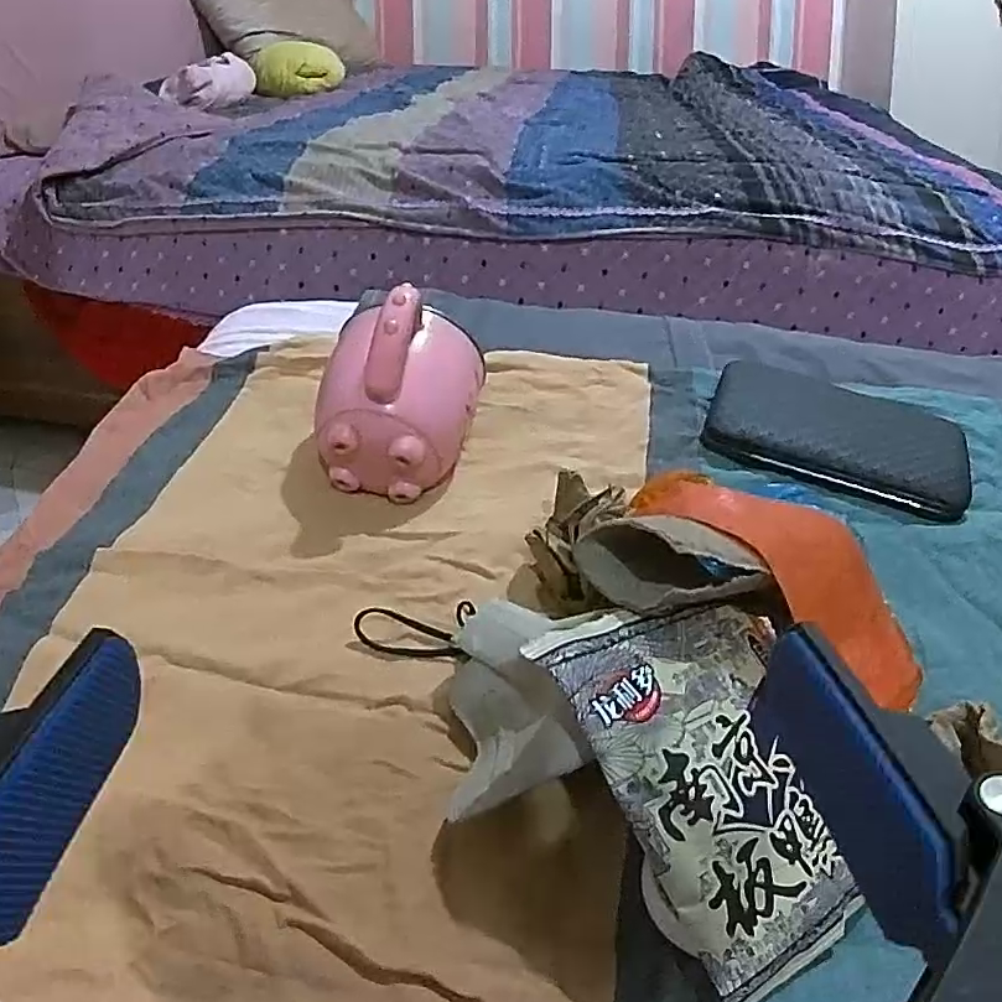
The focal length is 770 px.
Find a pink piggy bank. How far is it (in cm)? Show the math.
Location: (399, 408)
Opposite edges: (366, 493), (426, 311)
Apparent size = sqrt((426 - 366)^2 + (493 - 311)^2) = 192 px
Physical size ≈ 8.7 cm
Distance = focal length * physical size / apparent size = 770 * 8.7 / 192 = 34.9 cm
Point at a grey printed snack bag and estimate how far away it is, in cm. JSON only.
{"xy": [709, 810], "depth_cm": 16.5}
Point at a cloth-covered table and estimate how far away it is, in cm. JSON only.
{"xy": [325, 934], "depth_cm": 17.0}
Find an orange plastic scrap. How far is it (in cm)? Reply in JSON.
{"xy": [820, 575], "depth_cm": 22.6}
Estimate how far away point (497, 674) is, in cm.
23.6
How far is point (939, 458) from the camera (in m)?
0.34
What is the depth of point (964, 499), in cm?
32.3
